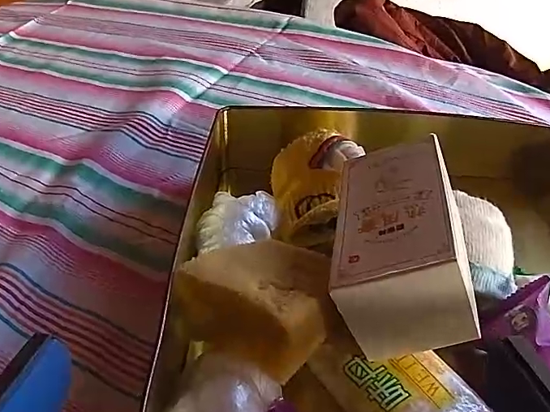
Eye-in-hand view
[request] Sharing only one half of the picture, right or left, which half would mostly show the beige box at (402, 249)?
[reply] Right.
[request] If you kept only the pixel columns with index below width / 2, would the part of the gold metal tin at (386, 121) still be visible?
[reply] No.
